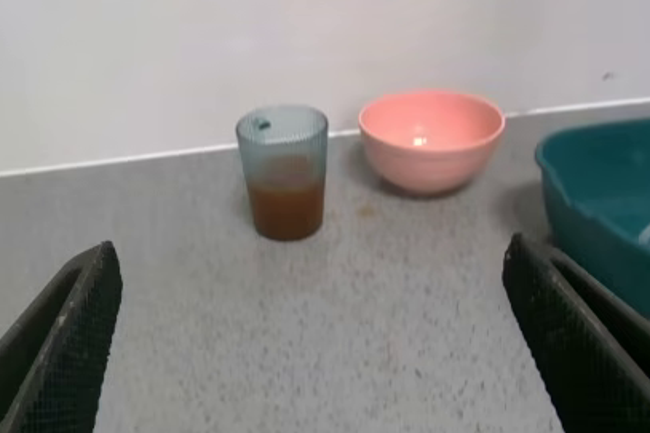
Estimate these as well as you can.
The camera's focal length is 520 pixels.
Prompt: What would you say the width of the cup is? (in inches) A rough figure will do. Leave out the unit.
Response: 3

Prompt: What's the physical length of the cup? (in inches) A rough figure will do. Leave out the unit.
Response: 5

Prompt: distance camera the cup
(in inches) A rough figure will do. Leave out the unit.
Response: 18

